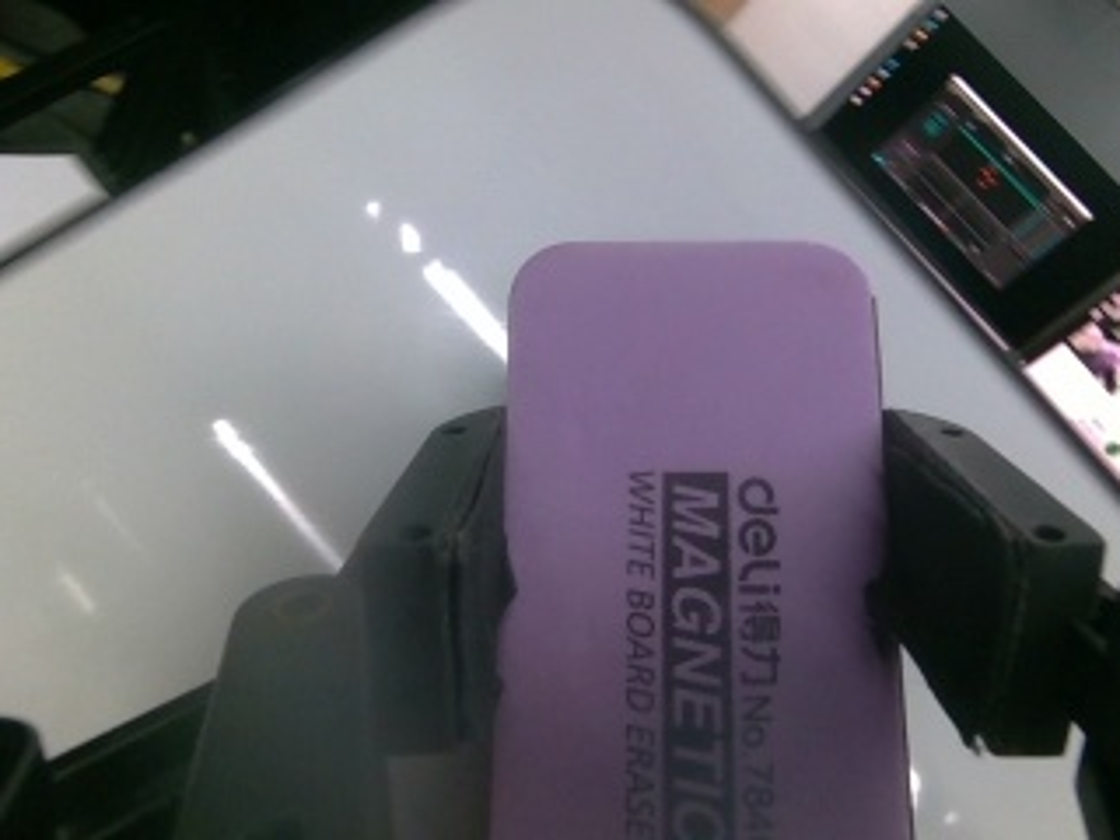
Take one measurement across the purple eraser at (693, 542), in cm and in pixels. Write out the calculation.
True size ≈ 4.2 cm
Endpoints: (509, 542), (880, 542)
Size in pixels = 880 − 509 = 371 px
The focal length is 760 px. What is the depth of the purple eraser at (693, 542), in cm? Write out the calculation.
Distance from the camera = focal length × true size ÷ size in pixels = 760 × 4.2 ÷ 371 = 8.6 cm
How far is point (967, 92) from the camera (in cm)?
145.4
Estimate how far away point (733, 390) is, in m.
0.09
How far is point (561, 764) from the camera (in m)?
0.08
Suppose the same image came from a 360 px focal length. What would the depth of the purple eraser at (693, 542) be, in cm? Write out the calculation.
Distance from the camera = focal length × true size ÷ size in pixels = 360 × 4.2 ÷ 371 = 4.1 cm
